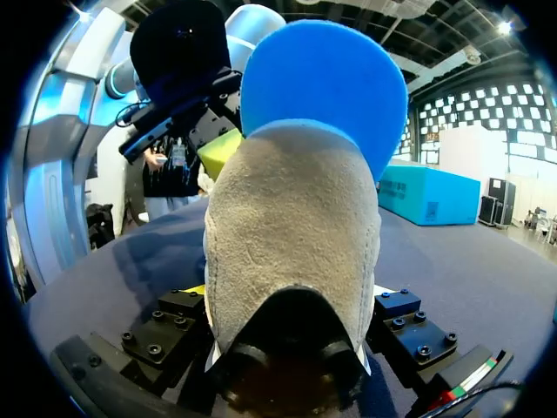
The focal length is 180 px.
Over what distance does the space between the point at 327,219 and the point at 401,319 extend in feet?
0.190

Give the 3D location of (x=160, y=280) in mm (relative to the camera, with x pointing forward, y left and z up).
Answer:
(152, 140, -72)

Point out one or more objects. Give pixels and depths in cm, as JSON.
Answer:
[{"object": "shoe", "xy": [295, 227], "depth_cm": 5.9}]

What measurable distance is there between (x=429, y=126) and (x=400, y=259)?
21.550 feet

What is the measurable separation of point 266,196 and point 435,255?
0.954 feet

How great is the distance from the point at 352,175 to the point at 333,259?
1.28 inches

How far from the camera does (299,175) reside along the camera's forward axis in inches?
2.51

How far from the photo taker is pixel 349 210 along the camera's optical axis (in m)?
0.063

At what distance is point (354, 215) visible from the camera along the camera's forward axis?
0.064 metres

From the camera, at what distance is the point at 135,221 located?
6.426ft

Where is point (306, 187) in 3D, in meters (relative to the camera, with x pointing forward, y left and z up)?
(0.063, -0.006, 0.009)

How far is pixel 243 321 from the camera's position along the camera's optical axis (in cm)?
5.4

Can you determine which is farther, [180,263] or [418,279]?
[180,263]

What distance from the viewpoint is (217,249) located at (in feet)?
0.201

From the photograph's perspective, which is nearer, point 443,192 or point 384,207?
point 443,192

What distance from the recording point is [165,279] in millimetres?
155

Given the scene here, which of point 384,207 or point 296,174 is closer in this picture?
point 296,174

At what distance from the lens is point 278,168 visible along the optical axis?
65 millimetres
